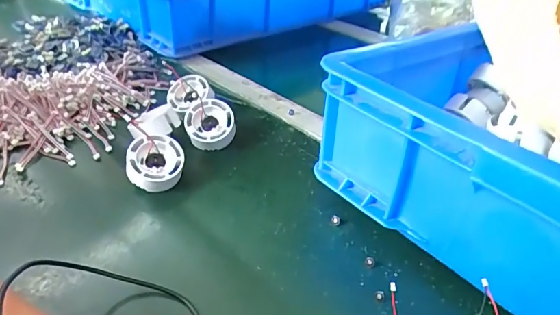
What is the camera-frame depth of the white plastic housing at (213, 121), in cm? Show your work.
Edges: (184, 124), (235, 124)
Real size across the view ≈ 5.8 cm
Size in the image = 235 − 184 = 51 px
Focal length ≈ 420 px
Depth = focal length × real size / size in the image = 420 × 5.8 / 51 = 47.8 cm
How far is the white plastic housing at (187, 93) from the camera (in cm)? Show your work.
Edges: (167, 102), (207, 82)
Real size across the view ≈ 5.6 cm
Size in the image = √((207 − 167)² + (102 − 82)²) = 45 px
Depth = focal length × real size / size in the image = 420 × 5.6 / 45 = 52.3 cm
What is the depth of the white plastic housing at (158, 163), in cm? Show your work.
Edges: (125, 163), (184, 163)
Real size across the view ≈ 5.9 cm
Size in the image = 184 − 125 = 59 px
Depth = focal length × real size / size in the image = 420 × 5.9 / 59 = 42.0 cm
